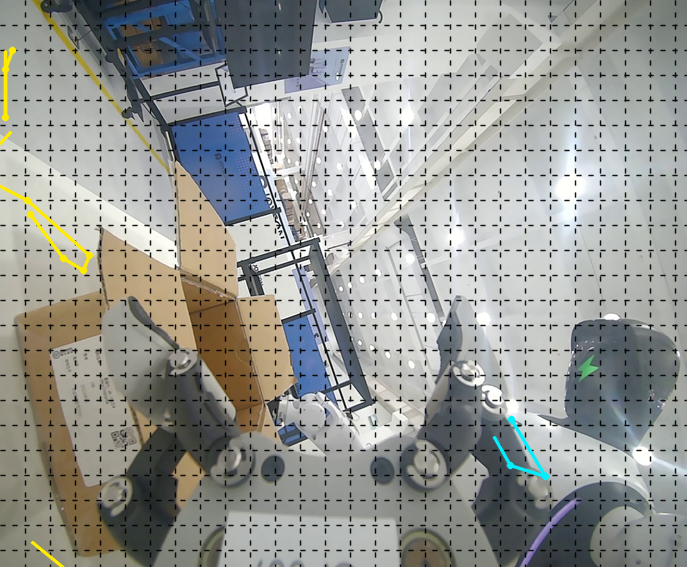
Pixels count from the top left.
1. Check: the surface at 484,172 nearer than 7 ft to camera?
No.
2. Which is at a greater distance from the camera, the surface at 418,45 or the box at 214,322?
Looks like the surface at 418,45.
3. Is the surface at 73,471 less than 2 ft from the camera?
Yes.
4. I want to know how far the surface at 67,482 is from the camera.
Around 0.6 ft.
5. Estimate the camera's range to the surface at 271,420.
The surface at 271,420 sits about 1.6 ft away.
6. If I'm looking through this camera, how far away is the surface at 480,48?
Roughly 11.0 ft.
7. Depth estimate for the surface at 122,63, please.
Approximately 6.6 ft.
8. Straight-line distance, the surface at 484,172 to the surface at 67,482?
Somewhere around 19.2 ft.
